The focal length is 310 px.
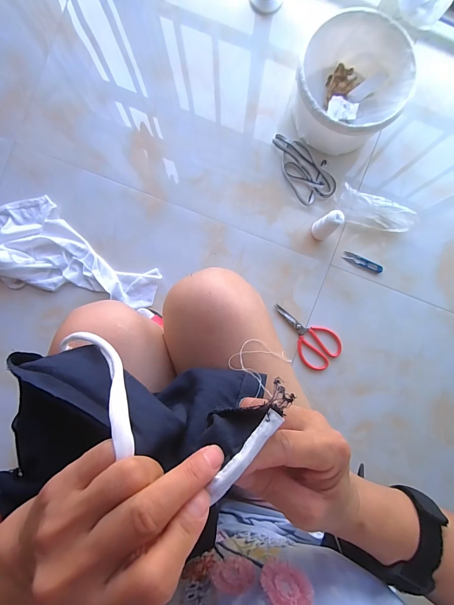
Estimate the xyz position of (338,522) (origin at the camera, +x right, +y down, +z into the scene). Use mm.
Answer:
(74, 147, 200)

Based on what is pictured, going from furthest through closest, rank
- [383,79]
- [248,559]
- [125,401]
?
[383,79]
[248,559]
[125,401]

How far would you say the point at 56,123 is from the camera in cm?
72.7

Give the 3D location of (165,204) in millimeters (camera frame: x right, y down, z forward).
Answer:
(-144, -227, 732)

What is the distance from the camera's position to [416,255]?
2.436ft

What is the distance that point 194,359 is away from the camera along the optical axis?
31.3 cm

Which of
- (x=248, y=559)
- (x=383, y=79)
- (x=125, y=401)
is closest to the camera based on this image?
(x=125, y=401)

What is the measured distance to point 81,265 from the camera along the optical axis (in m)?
0.729

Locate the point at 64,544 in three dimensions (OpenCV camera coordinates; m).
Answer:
(-0.071, 0.106, 0.134)

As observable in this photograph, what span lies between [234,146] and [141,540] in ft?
2.517

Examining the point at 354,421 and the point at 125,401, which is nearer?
the point at 125,401

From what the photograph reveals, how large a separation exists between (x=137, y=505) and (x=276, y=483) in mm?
88

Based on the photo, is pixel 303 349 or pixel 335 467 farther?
pixel 303 349

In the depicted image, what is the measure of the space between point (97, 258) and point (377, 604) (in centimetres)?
73.4

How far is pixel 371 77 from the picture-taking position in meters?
0.691

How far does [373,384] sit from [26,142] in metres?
0.994

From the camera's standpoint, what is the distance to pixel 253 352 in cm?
31.3

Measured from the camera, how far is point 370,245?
736 mm

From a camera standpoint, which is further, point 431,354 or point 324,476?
point 431,354

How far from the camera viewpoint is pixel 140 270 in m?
0.738

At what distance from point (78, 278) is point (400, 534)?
28.85 inches

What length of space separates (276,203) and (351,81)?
311mm

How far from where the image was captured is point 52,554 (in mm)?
133
